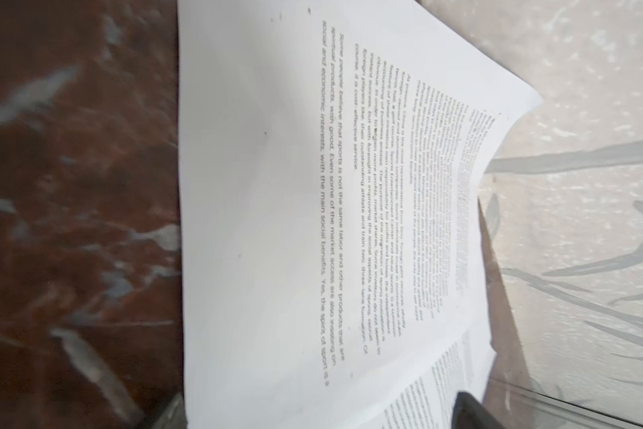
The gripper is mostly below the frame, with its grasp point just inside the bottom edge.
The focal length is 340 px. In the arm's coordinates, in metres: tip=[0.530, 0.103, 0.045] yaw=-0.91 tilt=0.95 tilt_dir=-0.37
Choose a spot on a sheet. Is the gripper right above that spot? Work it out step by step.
Sheet: pixel (346, 114)
Going straight down, the gripper lands at: (242, 378)
Gap right in the picture ≈ 0.057 m
Gap up in the picture ≈ 0.094 m
Picture right, in the arm's axes = (cos(yaw), sin(yaw)) = (cos(-0.91), sin(-0.91)) = (0.614, -0.790)
Picture up, in the arm's axes = (-sin(yaw), cos(yaw)) = (0.790, 0.614)
Move = gap right × picture right + gap up × picture up = 0.057 × (0.614, -0.790) + 0.094 × (0.790, 0.614) = (0.109, 0.013) m
Goal = tip + move = (0.530, 0.103) + (0.109, 0.013) = (0.639, 0.116) m
Length of the move = √(0.109² + 0.013²) = 0.110 m
Lined up (within 0.02 m)? 0.110 ≥ 0.02, so no
